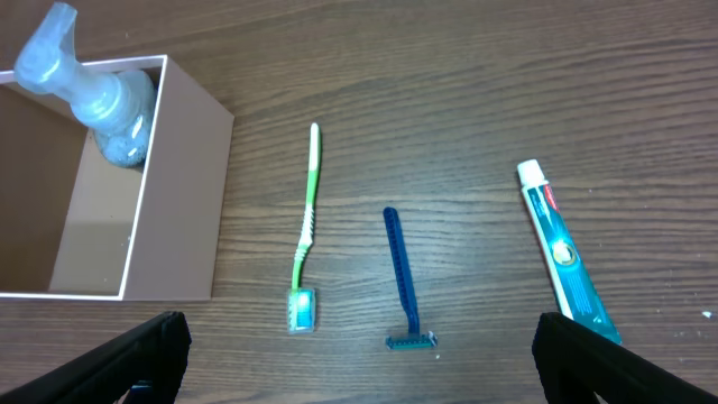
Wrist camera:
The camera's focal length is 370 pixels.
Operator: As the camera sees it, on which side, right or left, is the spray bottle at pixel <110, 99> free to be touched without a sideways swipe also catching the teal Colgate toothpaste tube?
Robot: Left.
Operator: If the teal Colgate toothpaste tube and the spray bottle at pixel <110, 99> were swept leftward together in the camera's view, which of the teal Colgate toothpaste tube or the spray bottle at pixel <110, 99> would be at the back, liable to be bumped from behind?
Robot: The teal Colgate toothpaste tube.
